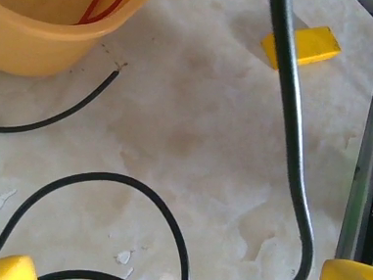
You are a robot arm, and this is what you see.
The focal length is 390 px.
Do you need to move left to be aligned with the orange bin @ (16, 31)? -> Yes
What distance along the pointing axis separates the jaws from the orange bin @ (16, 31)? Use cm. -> 9.1 centimetres
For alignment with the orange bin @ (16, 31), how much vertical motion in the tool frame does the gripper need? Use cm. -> 4.2 centimetres up
